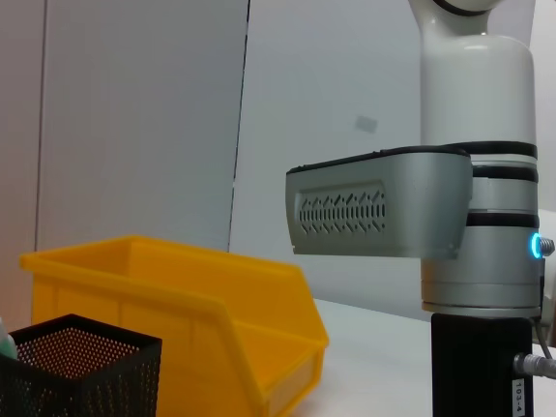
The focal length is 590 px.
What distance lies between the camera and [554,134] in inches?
109.91

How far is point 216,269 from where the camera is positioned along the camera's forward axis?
0.539m

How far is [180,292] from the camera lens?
1.339ft

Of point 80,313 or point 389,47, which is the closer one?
point 80,313

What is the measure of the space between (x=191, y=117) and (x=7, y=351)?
50.9 cm

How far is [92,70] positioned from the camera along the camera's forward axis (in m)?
0.599

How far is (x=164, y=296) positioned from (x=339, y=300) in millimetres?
507

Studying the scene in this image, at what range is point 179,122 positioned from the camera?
0.757 metres

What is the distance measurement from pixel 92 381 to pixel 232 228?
64.0 cm

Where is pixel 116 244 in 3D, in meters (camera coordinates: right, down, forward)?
(-0.152, 0.034, 0.558)

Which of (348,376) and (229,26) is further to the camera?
(229,26)

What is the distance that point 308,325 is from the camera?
509 millimetres

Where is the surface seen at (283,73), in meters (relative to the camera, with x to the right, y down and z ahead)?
(0.009, -0.203, 0.886)

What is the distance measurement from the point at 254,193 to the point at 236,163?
5.4cm

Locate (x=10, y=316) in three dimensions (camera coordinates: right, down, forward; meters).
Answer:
(-0.243, 0.098, 0.539)

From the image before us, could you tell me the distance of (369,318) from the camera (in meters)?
0.786

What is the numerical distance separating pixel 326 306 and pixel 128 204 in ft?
1.047

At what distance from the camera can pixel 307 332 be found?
51.0cm

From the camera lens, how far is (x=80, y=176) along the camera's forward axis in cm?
60.1

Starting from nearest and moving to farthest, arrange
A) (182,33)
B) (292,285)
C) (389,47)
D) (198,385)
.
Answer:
(198,385)
(292,285)
(182,33)
(389,47)

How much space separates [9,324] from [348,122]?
1.729 ft

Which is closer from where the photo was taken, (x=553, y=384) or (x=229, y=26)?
(x=553, y=384)

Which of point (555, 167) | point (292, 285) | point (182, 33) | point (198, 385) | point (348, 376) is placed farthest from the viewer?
point (555, 167)
